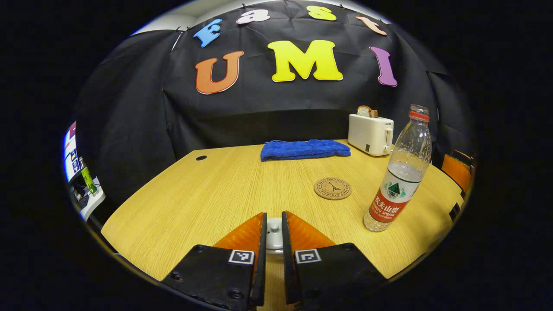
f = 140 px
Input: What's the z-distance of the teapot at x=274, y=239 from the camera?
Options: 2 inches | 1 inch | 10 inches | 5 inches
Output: 5 inches
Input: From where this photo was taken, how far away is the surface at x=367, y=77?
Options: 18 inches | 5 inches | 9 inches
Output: 18 inches
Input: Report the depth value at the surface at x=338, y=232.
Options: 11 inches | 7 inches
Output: 7 inches
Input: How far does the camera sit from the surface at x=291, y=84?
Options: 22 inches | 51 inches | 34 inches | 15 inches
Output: 22 inches
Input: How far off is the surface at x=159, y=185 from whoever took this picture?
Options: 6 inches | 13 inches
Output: 13 inches
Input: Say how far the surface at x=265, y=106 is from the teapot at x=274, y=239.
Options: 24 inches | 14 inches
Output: 24 inches
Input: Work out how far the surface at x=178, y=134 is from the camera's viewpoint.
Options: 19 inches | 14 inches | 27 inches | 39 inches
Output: 27 inches
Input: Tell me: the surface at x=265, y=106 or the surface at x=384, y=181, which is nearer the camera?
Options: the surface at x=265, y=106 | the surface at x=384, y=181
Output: the surface at x=384, y=181
